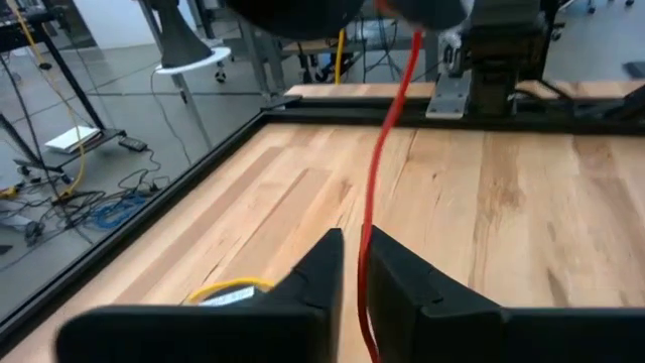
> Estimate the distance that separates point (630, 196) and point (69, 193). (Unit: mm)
2639 mm
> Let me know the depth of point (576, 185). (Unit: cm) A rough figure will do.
33 cm
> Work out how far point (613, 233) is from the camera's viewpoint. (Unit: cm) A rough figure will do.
28 cm
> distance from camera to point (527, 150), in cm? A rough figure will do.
39 cm
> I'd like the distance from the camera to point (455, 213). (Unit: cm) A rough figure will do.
33 cm
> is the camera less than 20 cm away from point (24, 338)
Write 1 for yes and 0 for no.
0
